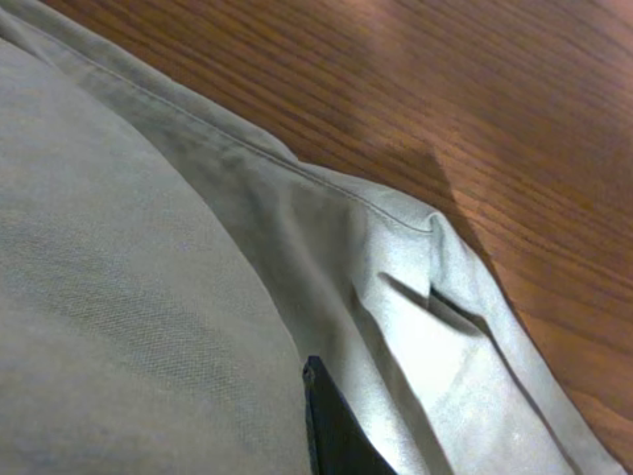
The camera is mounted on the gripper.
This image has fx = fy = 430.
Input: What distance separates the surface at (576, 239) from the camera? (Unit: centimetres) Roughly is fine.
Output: 24cm
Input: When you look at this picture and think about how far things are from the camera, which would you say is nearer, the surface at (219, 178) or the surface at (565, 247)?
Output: The surface at (219, 178)
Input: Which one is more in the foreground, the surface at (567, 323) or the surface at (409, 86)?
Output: The surface at (409, 86)
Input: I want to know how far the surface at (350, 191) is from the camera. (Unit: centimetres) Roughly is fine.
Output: 21cm
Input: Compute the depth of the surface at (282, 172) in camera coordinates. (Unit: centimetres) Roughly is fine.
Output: 21cm
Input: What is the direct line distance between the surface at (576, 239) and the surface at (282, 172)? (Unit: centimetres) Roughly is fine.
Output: 17cm
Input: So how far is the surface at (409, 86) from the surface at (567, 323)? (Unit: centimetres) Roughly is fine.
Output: 16cm
